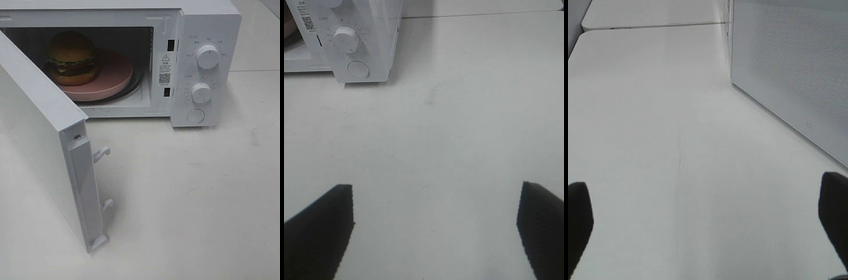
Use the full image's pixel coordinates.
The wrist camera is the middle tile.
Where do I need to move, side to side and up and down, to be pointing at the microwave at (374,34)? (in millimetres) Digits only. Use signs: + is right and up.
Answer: [-87, +47]
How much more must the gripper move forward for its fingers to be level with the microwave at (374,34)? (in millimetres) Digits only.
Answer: 372
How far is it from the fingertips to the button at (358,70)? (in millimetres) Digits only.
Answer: 425
